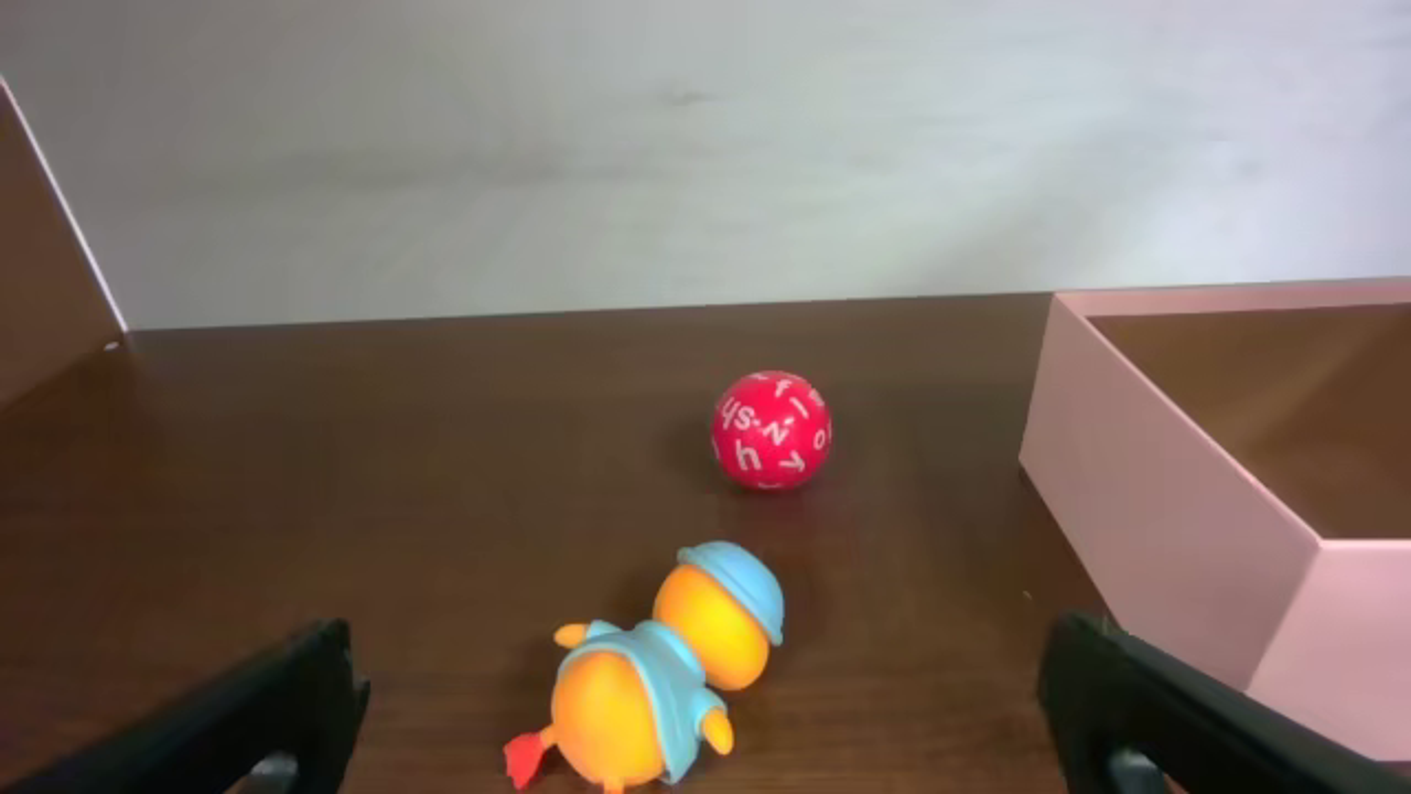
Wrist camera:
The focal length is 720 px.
Ignore everything else; how wide is the red ball? Report lengths in cm.
approximately 6.2 centimetres
Find the distance between the red ball and the camera. Report lengths in cm.
approximately 37.0 centimetres
Please tell me whether the blue hat or the duck is farther from the camera.
the blue hat
